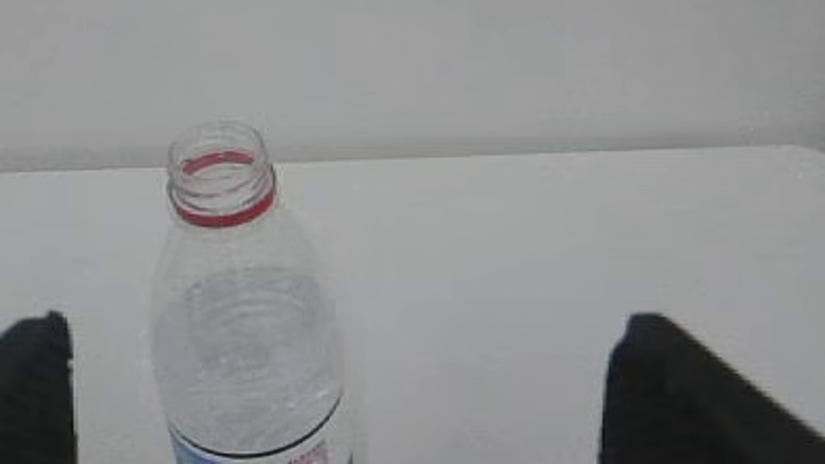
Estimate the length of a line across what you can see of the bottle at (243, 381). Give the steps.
Real size ≈ 5.8 cm
Edges: (160, 395), (341, 365)
Size in pixels = √((341 - 160)² + (395 - 365)²) = 183 px
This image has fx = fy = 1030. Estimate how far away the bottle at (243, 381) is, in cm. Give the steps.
Distance = focal length × real size / size in pixels = 1030 × 5.8 / 183 = 32.6 cm
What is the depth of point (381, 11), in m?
0.584
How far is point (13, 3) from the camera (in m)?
0.581
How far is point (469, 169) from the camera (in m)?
0.615
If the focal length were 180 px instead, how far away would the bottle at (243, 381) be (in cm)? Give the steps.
Distance = focal length × real size / size in pixels = 180 × 5.8 / 183 = 5.7 cm
